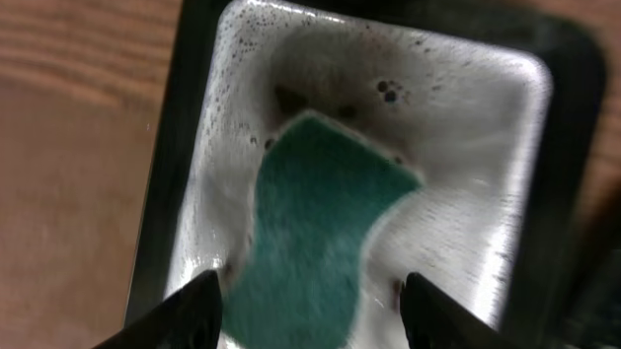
Which is the more distant of the point at (411, 328) and the point at (485, 159)? Answer: The point at (485, 159)
what is distance of the point at (470, 203) to the camera
(Unit: cm) Answer: 17.5cm
Tell me the distance from the camera to the point at (182, 313). (Unit: cm) Answer: 6.9cm
